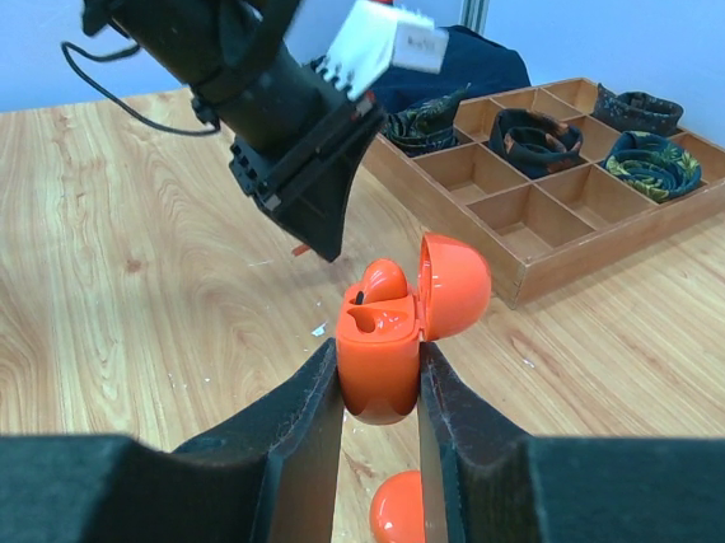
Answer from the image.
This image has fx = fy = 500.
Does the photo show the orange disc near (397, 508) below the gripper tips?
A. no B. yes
B
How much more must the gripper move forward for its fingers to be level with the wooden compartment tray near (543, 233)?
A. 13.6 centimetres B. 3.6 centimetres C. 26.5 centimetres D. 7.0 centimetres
C
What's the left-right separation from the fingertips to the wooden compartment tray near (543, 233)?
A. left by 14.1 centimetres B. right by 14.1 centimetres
B
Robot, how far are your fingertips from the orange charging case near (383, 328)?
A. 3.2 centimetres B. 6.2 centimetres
A
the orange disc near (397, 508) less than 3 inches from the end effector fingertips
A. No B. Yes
A
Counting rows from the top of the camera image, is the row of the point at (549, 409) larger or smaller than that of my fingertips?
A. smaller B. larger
B
